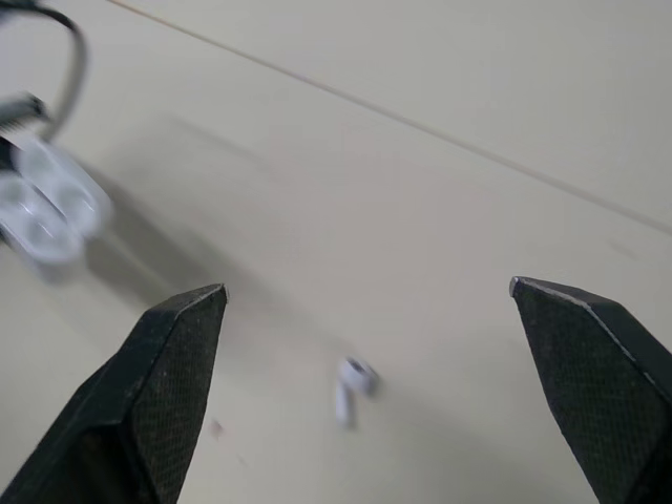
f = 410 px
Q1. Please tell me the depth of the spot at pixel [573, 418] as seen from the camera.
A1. 8 centimetres from the camera.

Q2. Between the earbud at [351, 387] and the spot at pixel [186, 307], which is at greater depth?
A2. The earbud at [351, 387], I'd say.

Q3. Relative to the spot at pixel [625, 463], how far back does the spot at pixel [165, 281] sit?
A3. The spot at pixel [165, 281] is 21 centimetres farther back.

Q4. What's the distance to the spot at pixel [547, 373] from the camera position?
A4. 9 centimetres.

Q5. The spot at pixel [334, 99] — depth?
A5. Looks like 35 centimetres.

